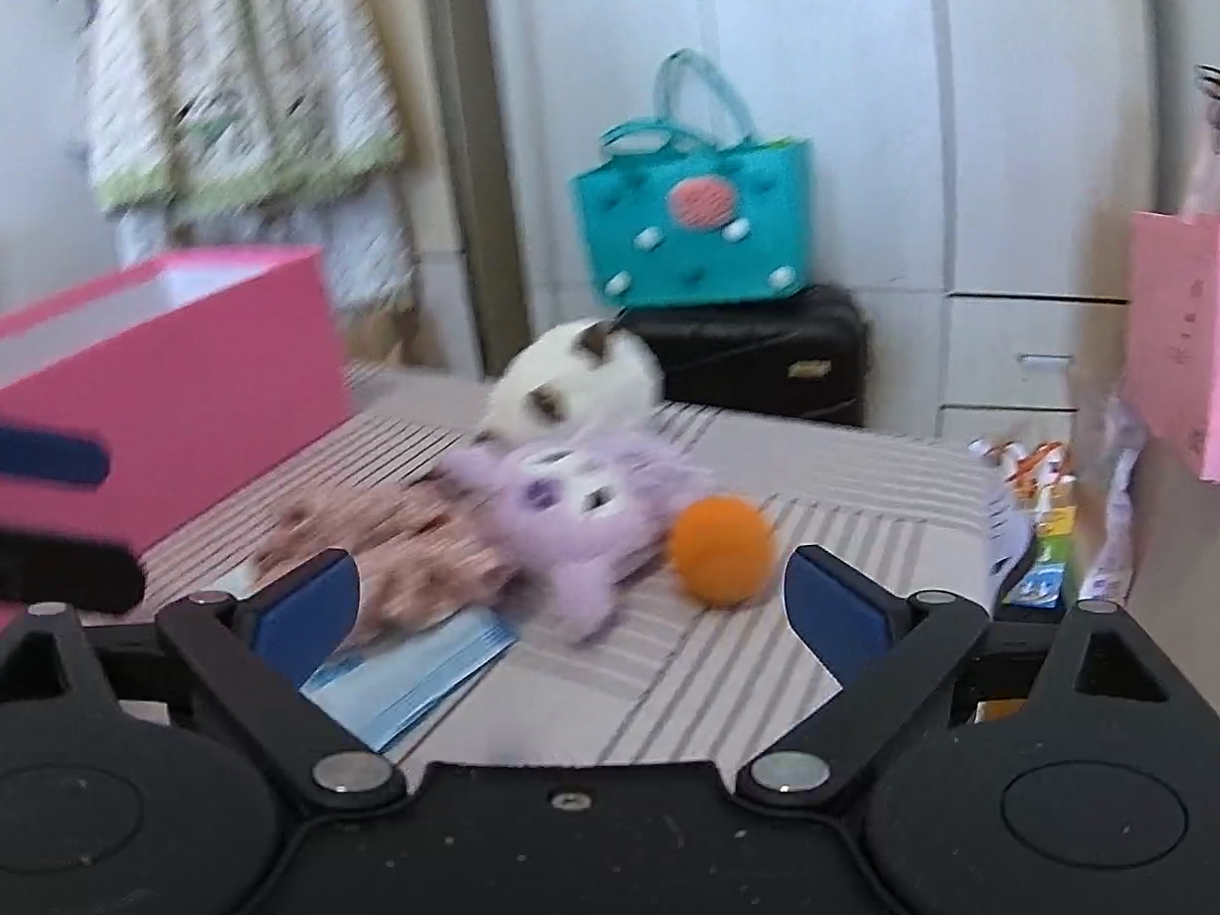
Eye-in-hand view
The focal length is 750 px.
With focus locked on the orange ball, does the teal handbag sit behind the focus or in front of the focus? Answer in JSON.
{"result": "behind the focus"}
For a loop over y counting down from height-1 in top-left-origin pixel coordinates, which is reached first, the teal handbag or the orange ball? Answer in JSON.
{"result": "the orange ball"}
If they were matching objects, which would take up fewer pixels in this wrist-camera shot, the teal handbag or the purple plush? Answer in JSON.
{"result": "the teal handbag"}
Tearing strips off a print of this image starting at its top, which of the teal handbag or the orange ball is torn away first? Answer in JSON.
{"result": "the teal handbag"}
